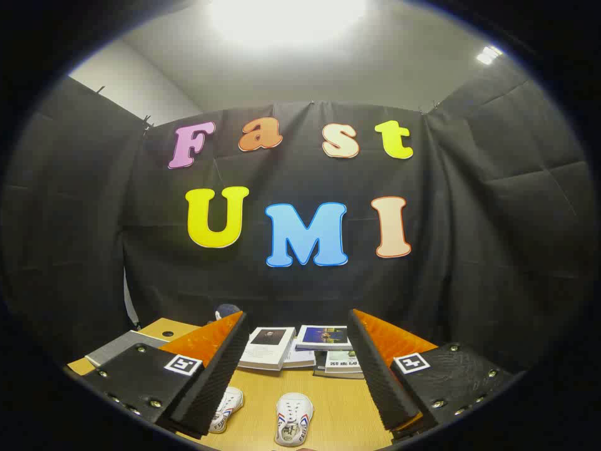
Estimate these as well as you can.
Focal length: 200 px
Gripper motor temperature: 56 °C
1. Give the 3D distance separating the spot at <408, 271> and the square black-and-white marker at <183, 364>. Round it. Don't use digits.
ninety-two centimetres
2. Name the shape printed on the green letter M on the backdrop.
The M is blue, with no shape printed on it
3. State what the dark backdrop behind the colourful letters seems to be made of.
It seems to be made of black fabric.
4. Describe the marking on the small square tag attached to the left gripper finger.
A blocky black-and-white pattern
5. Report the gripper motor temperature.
56 °C
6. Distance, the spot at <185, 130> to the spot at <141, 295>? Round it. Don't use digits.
one hundred twenty-two centimetres
